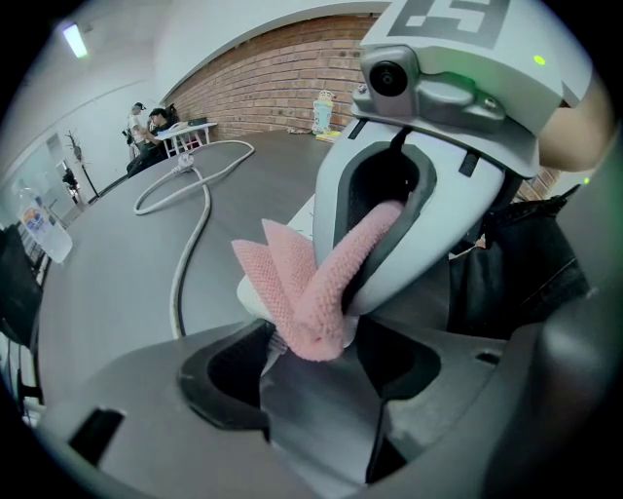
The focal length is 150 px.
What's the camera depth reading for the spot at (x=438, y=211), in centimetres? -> 6 centimeters.
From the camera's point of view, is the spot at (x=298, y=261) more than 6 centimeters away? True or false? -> True.
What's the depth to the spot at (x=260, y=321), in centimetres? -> 6 centimeters.
